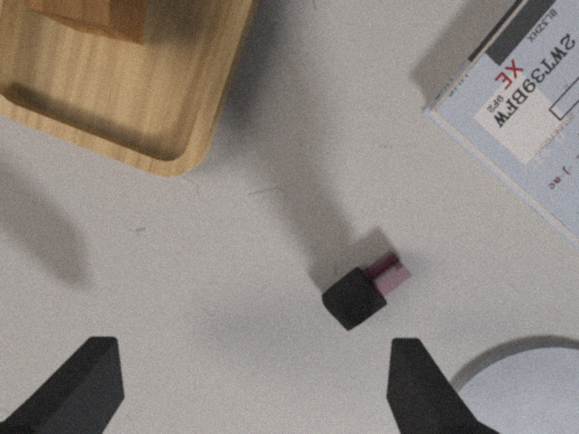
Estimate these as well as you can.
> Would you say pixel column 315, row 259 lies more than 8 centimetres from where the camera is?
Yes.
> How much distance separates the camera from the plug @ column 365, row 290 in cm? Number only.
12.9
> Less than 30 centimetres from the camera: is that where pixel column 552, row 127 is?
Yes.
> Taking depth into account, what's the distance between the plug @ column 365, row 290 and pixel column 315, row 259 in cm? Number only.
2.4
